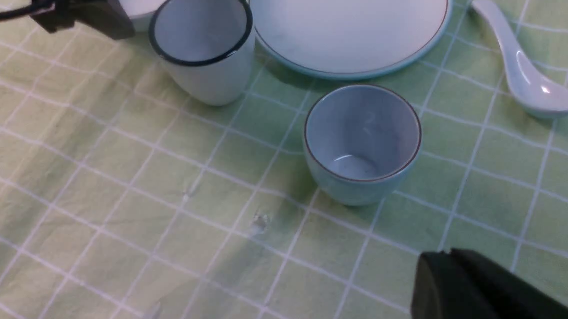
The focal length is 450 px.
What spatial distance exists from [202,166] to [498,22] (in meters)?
0.282

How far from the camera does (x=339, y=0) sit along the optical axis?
432mm

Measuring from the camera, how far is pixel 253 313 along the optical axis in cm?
31.2

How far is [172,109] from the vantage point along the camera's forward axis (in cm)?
39.7

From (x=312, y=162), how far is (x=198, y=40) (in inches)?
6.33

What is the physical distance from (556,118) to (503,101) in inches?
1.60

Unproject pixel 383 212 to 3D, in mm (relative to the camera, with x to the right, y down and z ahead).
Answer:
(74, 40, 338)

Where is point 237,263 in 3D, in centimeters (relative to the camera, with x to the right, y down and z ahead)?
(-3.4, 7.6, 32.9)

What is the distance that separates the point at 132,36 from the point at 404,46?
24.6 centimetres

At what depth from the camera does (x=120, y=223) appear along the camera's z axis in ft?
1.152

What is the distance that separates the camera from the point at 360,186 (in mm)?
273

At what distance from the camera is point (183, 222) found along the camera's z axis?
1.139 feet

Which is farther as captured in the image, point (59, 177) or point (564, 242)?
point (59, 177)

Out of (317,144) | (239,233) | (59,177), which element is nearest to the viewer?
(317,144)

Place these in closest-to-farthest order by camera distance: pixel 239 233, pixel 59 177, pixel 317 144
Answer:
pixel 317 144 < pixel 239 233 < pixel 59 177

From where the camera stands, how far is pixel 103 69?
422 mm

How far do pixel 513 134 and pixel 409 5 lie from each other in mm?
150

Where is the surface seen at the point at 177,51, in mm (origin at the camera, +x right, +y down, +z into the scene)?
(-84, -85, 358)

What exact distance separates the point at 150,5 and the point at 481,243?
13.87 inches

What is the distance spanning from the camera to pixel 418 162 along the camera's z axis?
1.162 ft

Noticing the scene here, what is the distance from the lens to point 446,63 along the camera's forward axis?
0.394m

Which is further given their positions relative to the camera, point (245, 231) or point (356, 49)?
point (356, 49)

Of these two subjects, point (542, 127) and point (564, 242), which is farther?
point (542, 127)
